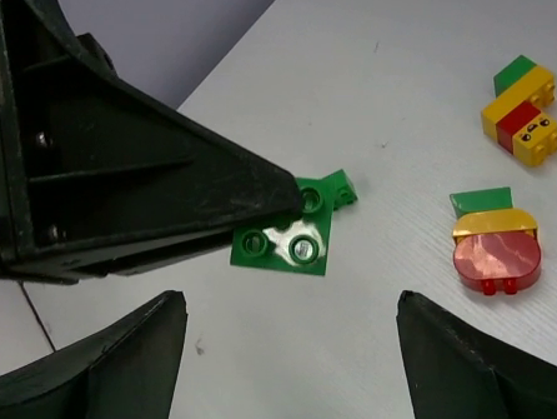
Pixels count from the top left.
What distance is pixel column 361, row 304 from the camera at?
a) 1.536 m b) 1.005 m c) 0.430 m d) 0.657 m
c
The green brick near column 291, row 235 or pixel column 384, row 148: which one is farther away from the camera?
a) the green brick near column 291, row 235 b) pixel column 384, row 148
b
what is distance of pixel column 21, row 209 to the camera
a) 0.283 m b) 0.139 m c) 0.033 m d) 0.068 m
b
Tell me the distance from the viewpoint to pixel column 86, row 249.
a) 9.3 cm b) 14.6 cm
b
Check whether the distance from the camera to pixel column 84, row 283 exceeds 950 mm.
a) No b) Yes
a
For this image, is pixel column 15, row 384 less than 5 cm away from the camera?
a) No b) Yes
a
